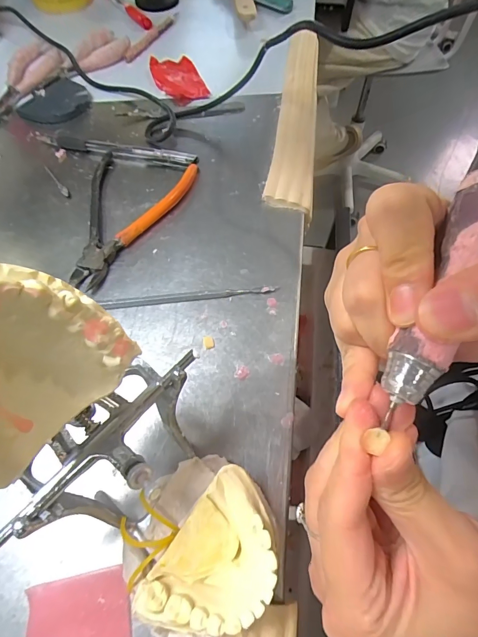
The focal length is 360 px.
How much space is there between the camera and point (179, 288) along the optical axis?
0.275 meters

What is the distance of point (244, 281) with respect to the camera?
278 mm

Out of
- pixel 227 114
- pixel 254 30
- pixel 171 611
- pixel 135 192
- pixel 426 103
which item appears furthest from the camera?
pixel 426 103

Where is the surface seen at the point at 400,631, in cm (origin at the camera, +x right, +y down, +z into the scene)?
(5.7, 11.0, 12.7)

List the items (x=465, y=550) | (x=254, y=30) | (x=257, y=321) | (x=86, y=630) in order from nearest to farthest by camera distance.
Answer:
(x=465, y=550) < (x=86, y=630) < (x=257, y=321) < (x=254, y=30)

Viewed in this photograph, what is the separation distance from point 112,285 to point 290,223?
6.16 inches

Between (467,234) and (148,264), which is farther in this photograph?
(148,264)

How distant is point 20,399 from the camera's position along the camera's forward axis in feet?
0.372

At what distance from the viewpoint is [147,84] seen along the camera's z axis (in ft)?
1.349

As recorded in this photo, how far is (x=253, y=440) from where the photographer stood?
0.222m

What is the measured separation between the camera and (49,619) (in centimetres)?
17.6

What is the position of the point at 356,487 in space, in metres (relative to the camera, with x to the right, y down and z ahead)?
(0.041, 0.059, 0.127)

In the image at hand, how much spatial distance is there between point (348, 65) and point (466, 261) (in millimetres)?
1015

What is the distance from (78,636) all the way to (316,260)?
40.4cm

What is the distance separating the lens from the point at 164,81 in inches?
15.82

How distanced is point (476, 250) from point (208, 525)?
0.547 feet

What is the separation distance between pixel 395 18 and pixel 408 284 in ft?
3.520

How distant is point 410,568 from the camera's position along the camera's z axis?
0.447ft

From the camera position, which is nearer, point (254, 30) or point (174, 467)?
point (174, 467)

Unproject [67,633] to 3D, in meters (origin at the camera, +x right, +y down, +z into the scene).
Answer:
(-0.082, 0.152, 0.174)

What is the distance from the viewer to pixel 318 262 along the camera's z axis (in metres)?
0.459

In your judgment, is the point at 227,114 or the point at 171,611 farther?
the point at 227,114
